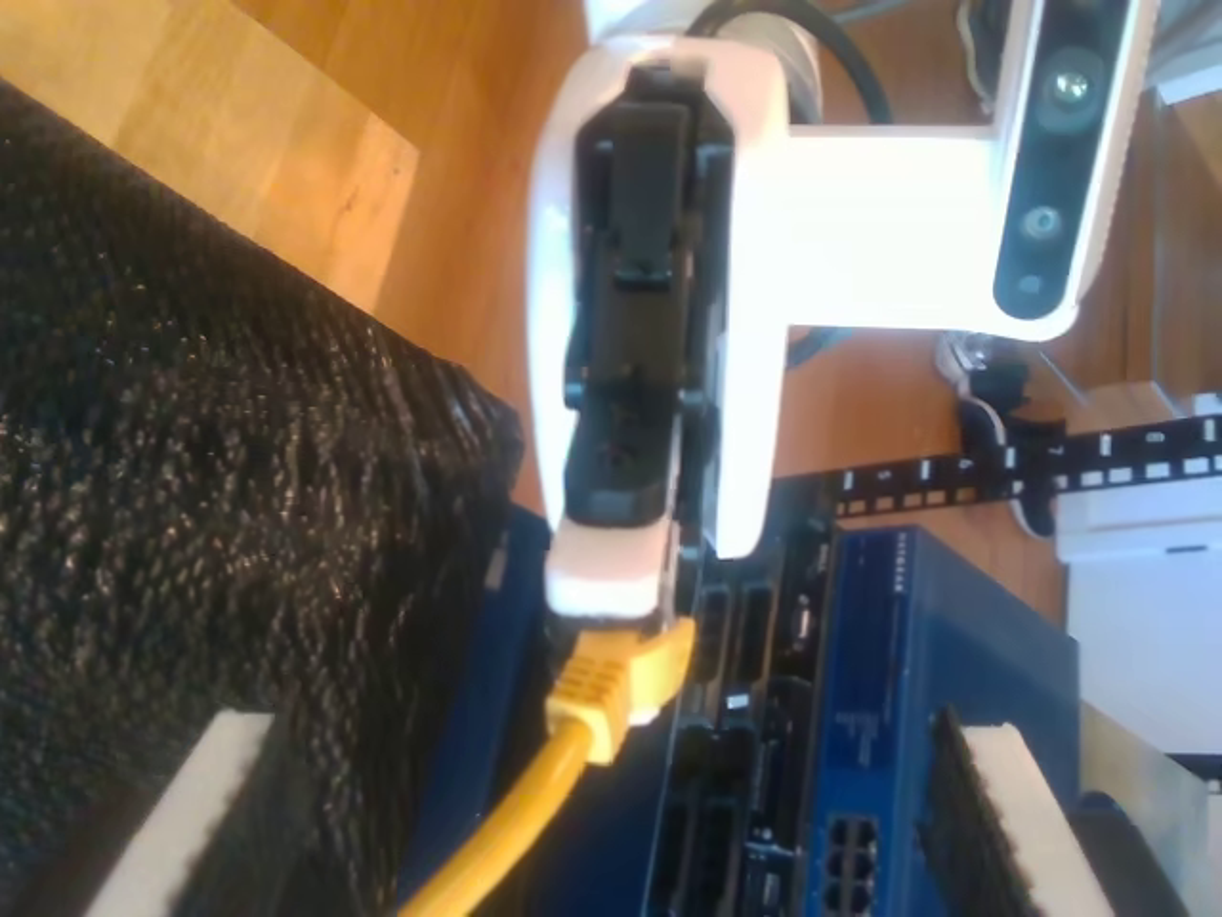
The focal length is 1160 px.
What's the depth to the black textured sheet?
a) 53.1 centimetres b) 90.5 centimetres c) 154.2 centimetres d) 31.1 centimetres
a

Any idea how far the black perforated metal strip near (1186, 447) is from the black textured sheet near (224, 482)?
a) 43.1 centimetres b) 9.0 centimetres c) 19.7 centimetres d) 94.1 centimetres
a

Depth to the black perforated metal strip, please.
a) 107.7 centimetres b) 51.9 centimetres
b

